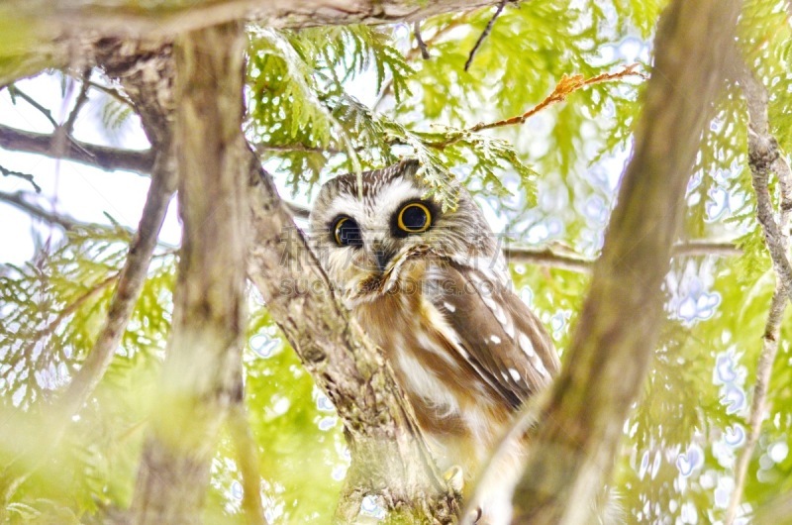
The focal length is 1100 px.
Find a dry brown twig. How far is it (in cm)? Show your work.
Location: (548, 100)
Edge pixels: (432, 146), (640, 64)
Apparent size = √((640 − 432)² + (146 − 64)²) = 224 px
Physical size ≈ 9.5 cm
Distance = focal length × physical size ÷ apparent size = 1100 × 9.5 ÷ 224 = 46.7 cm
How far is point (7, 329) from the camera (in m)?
0.42
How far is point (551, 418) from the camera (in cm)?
31.6
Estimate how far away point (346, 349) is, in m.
0.39
